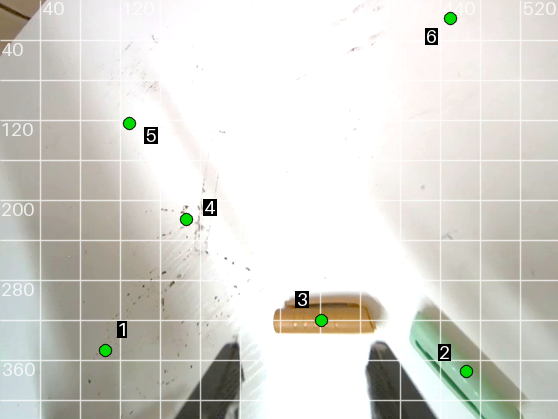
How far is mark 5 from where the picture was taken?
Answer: 0.27 m
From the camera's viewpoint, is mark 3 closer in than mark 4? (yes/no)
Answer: yes
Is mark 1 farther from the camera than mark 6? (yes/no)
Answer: yes
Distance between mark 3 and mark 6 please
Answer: 0.19 m
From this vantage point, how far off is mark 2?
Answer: 0.15 m
